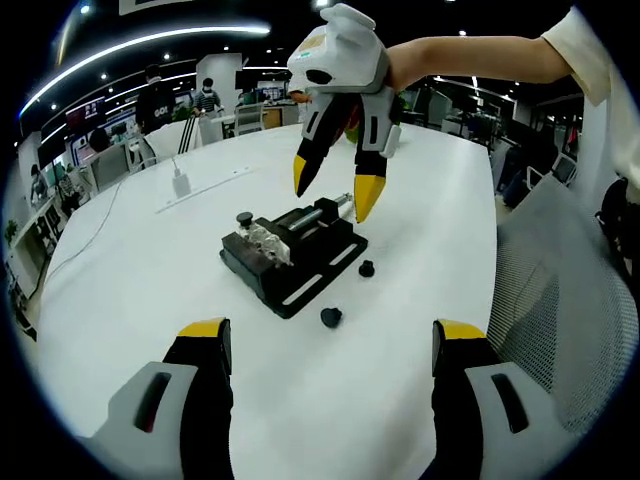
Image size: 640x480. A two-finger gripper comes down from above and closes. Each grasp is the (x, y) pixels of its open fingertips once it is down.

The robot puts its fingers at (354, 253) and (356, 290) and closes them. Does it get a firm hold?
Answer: No

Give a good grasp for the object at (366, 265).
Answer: [[364, 253], [368, 290]]

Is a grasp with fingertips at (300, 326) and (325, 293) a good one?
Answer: No

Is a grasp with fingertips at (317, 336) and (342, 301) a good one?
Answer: Yes

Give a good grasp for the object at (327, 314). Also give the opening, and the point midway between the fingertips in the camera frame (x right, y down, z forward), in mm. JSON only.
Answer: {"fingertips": [[310, 317], [351, 319]], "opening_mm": 39, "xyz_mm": [3, 80, 186]}

